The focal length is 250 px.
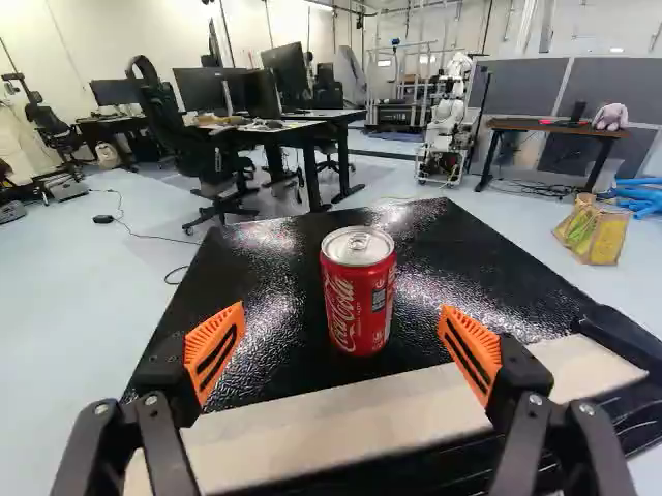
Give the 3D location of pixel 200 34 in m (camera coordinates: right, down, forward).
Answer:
(-2.644, -4.180, 4.462)

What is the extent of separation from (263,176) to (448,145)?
7.675ft

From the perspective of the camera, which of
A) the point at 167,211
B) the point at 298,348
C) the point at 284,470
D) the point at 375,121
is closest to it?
the point at 284,470

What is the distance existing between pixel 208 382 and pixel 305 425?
0.085m

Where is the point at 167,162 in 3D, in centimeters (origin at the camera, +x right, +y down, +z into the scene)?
(-309.7, -170.3, 432.1)

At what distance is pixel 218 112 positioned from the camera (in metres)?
2.240

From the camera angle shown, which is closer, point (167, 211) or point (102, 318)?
point (102, 318)

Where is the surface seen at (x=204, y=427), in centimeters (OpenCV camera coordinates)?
(-10.3, 12.6, 18.3)

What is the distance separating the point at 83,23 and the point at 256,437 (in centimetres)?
623.3

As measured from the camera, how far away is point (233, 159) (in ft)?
6.338

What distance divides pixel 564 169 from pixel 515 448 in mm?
3501

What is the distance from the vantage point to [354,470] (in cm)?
16.1

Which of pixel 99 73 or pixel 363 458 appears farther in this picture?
pixel 99 73

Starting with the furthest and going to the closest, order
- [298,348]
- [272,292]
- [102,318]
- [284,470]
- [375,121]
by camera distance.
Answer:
1. [375,121]
2. [102,318]
3. [272,292]
4. [298,348]
5. [284,470]

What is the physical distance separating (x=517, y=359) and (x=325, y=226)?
1.154 feet

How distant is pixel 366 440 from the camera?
170mm

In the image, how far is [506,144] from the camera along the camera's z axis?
2790 millimetres

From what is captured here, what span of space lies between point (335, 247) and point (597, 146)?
11.117 ft

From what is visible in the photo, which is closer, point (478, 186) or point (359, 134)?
point (478, 186)

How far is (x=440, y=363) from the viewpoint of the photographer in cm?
21.7

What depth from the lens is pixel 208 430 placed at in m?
0.181

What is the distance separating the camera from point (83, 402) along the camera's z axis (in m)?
0.970

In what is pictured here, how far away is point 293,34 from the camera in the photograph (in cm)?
551.3
